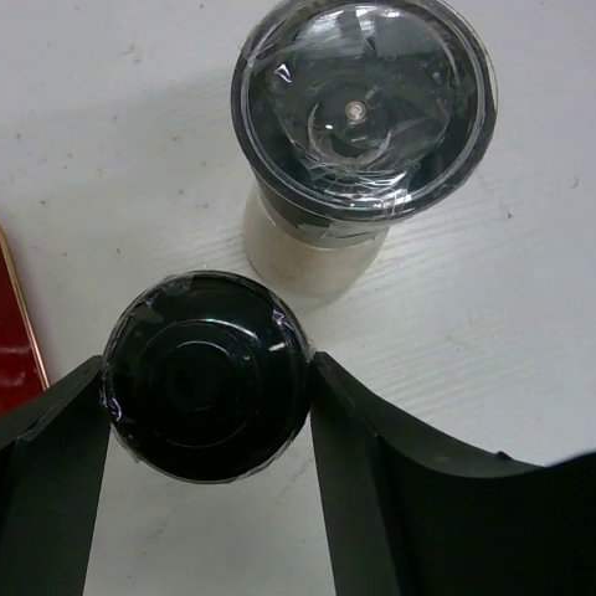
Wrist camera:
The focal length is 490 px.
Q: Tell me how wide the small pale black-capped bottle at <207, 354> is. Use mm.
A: 51 mm
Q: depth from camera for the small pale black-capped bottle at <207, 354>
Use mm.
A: 123 mm
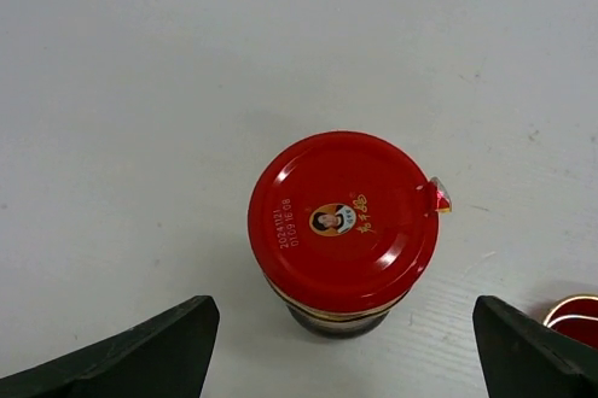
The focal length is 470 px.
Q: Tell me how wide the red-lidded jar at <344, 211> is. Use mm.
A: 63 mm
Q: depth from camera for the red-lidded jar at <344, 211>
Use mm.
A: 156 mm
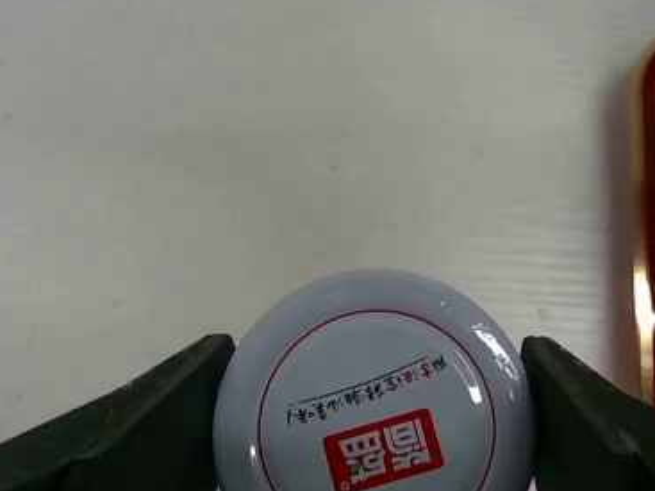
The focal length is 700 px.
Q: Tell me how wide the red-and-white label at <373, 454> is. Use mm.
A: 10 mm
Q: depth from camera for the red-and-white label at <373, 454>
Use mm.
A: 125 mm
